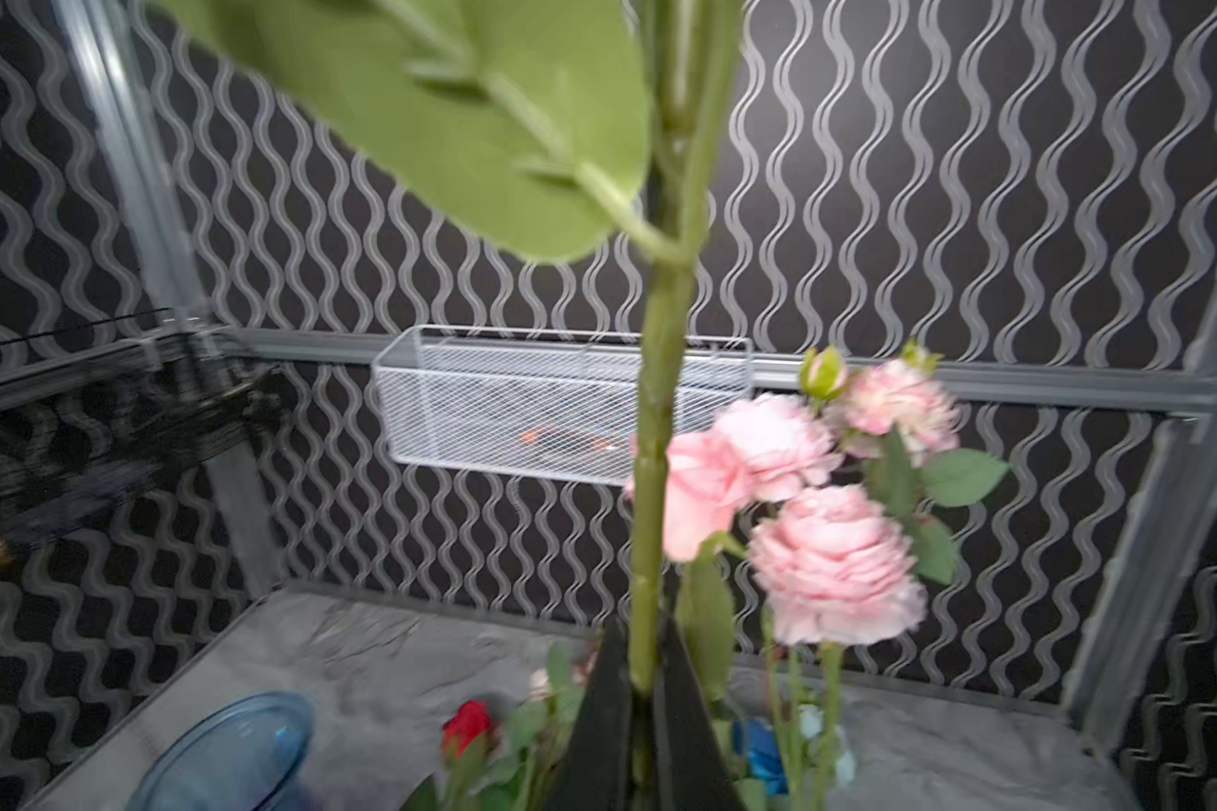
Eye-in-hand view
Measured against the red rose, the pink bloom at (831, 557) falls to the right in the image.
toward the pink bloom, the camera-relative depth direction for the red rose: closer
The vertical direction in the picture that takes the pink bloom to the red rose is down.
